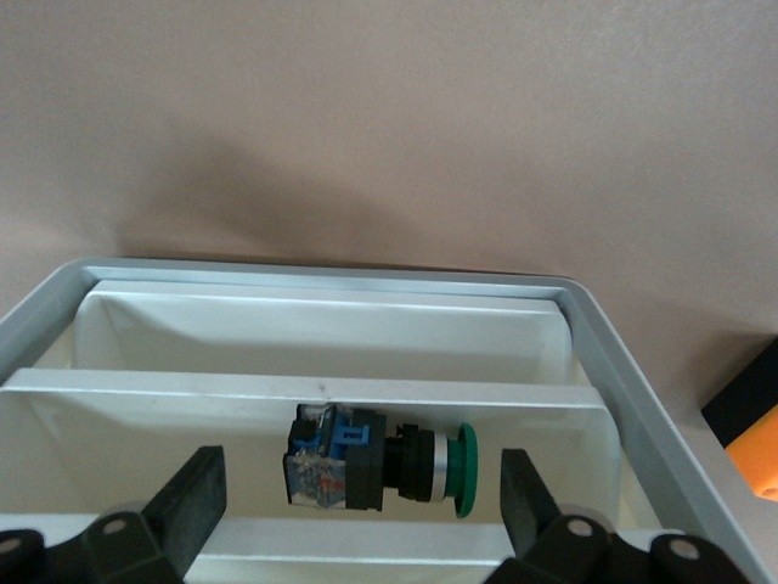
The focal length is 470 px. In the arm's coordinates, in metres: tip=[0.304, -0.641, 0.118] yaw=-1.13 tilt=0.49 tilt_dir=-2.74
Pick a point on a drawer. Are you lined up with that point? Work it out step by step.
Drawer: at (330, 365)
Spot straight below the gripper: (363, 475)
Error right in the picture: about -0.028 m
Error up in the picture: about -0.039 m, ignoring height (the point only appears above the landing spot because of the viewpoint)
Picture right, in the arm's axes = (cos(yaw), sin(yaw)) = (cos(-1.13), sin(-1.13)) = (0.427, -0.904)
Picture up, in the arm's axes = (-sin(yaw), cos(yaw)) = (0.904, 0.427)
Move = error right * picture right + error up * picture up = -0.028 * (0.427, -0.904) + (-0.039) * (0.904, 0.427) = (-0.047, 0.009) m
Goal = tip + move = (0.304, -0.641) + (-0.047, 0.009) = (0.257, -0.632) m
Length of the move = sqrt((-0.047)^2 + 0.009^2) = 0.048 m
Lined up (within 0.02 m)? 0.048 >= 0.02, so no
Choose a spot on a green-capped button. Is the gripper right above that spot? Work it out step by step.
Green-capped button: at (382, 464)
Spot straight below the gripper: (363, 475)
Error right in the picture: about 0.005 m
Error up in the picture: about -0.015 m, ignoring height (the point only appears above the landing spot because of the viewpoint)
Picture right, in the arm's axes = (cos(yaw), sin(yaw)) = (cos(-1.13), sin(-1.13)) = (0.427, -0.904)
Picture up, in the arm's axes = (-sin(yaw), cos(yaw)) = (0.904, 0.427)
Move = error right * picture right + error up * picture up = 0.005 * (0.427, -0.904) + (-0.015) * (0.904, 0.427) = (-0.011, -0.011) m
Goal = tip + move = (0.304, -0.641) + (-0.011, -0.011) = (0.293, -0.652) m
Length of the move = sqrt((-0.011)^2 + (-0.011)^2) = 0.016 m
Lined up (within 0.02 m)? 0.016 < 0.02, so yes
